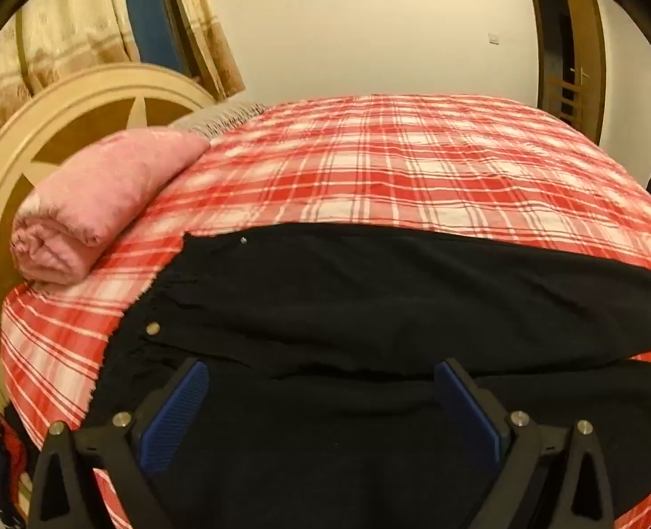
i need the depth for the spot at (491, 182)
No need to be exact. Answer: 39 cm.
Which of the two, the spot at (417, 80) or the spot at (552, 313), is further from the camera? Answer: The spot at (417, 80).
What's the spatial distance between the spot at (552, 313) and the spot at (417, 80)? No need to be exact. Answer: 201 cm.
